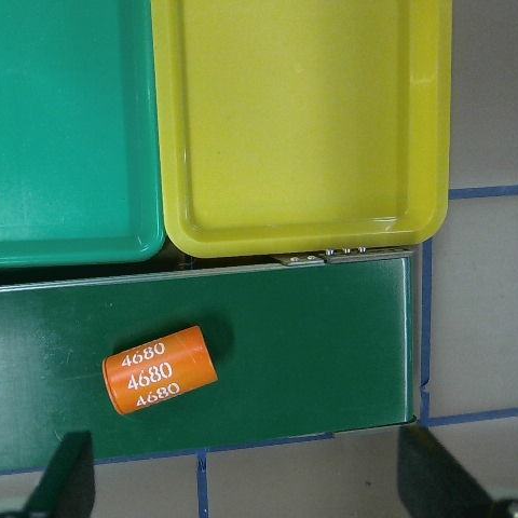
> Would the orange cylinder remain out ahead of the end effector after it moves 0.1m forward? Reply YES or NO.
YES.
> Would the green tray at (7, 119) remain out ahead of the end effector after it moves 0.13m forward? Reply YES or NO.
YES.
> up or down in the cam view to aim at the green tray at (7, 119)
Up.
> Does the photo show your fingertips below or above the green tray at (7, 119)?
Below.
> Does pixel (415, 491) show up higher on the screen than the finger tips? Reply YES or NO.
NO.
